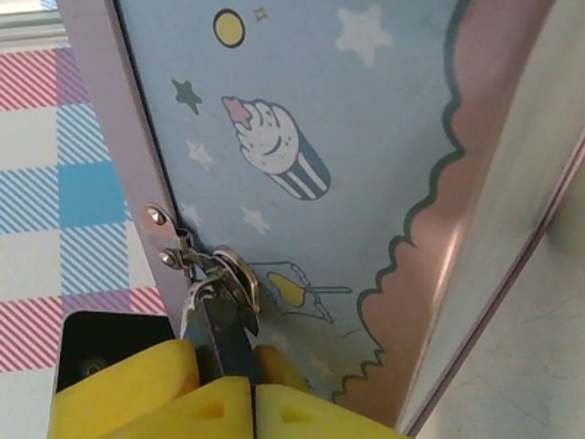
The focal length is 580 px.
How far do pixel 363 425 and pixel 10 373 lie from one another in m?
0.724

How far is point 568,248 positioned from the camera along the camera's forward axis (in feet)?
0.708

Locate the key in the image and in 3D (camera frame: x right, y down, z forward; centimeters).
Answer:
[218, 337], at (-1.4, 2.2, 10.7)

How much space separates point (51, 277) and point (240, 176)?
0.684m

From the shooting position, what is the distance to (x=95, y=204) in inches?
29.12

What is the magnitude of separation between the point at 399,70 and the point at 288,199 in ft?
0.113

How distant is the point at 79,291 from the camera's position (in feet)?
2.345

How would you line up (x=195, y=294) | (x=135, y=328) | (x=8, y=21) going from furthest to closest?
1. (x=8, y=21)
2. (x=135, y=328)
3. (x=195, y=294)

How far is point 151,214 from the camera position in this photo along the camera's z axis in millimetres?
129

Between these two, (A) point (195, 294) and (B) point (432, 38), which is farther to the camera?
(A) point (195, 294)

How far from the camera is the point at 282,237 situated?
108 millimetres

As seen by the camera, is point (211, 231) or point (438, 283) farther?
point (211, 231)

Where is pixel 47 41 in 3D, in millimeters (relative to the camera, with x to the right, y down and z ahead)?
(-344, -250, 771)

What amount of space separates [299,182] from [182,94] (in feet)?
0.084

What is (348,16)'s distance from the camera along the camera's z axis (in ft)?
0.238

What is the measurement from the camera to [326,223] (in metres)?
0.099

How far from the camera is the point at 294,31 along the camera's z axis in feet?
0.255

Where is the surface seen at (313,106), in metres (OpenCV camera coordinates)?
(0.003, -0.017, 0.084)
